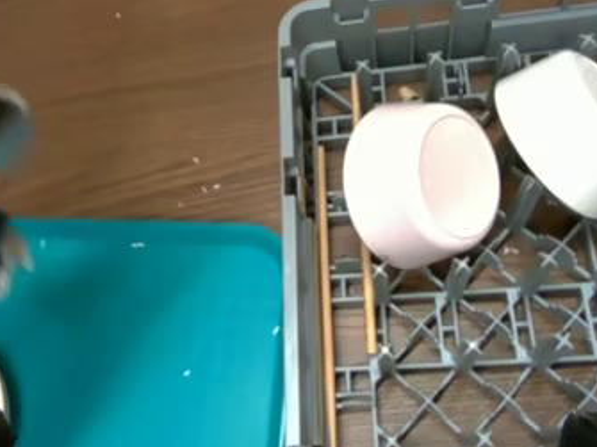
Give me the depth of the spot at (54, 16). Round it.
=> The depth is 64 cm.
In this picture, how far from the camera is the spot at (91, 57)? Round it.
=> Estimated at 61 cm.
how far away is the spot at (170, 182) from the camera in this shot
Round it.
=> Roughly 53 cm from the viewpoint.
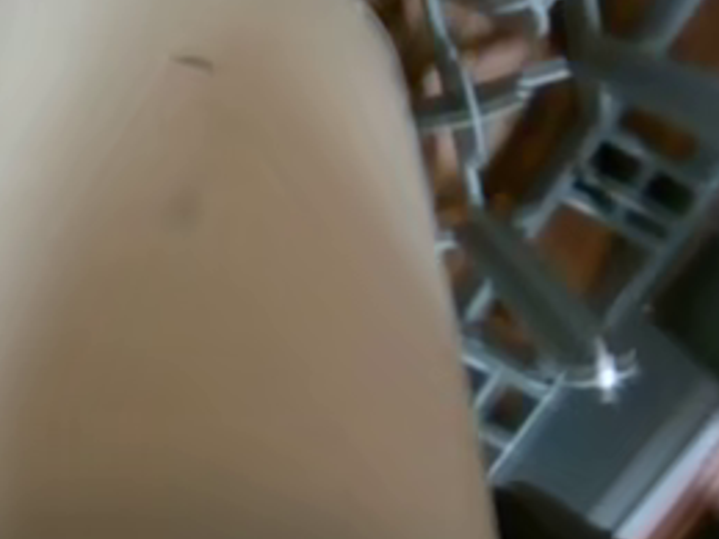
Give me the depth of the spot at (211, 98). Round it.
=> The depth is 9 cm.
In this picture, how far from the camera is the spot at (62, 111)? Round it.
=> Estimated at 9 cm.
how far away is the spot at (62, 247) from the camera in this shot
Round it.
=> Roughly 8 cm from the viewpoint.
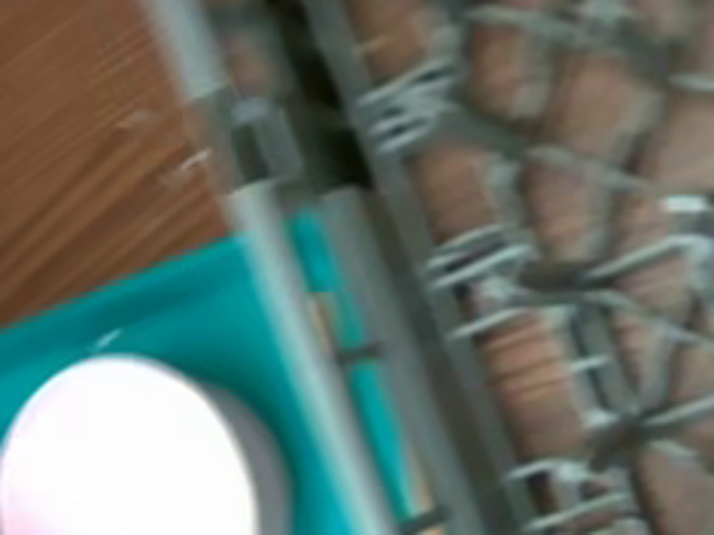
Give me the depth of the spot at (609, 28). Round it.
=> The depth is 33 cm.
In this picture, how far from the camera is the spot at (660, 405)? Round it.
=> Estimated at 31 cm.
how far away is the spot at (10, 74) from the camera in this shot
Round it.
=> Roughly 47 cm from the viewpoint.
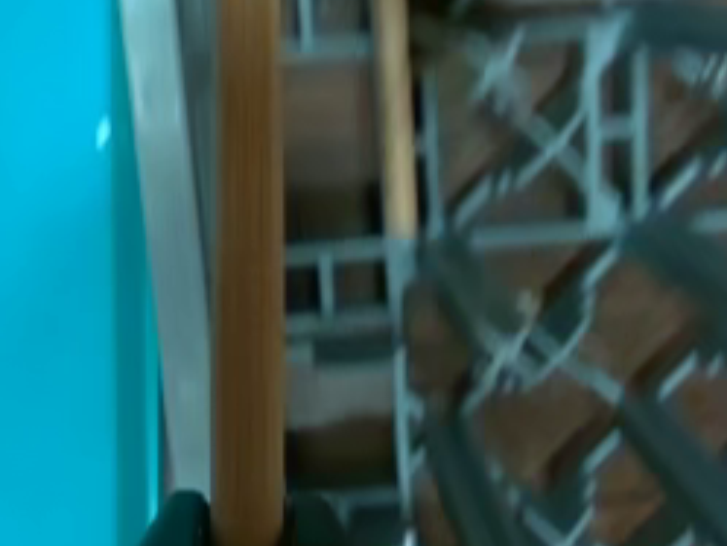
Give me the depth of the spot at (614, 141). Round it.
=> The depth is 25 cm.
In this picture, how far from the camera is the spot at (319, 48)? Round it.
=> Estimated at 23 cm.
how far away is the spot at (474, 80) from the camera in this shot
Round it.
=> Roughly 24 cm from the viewpoint.
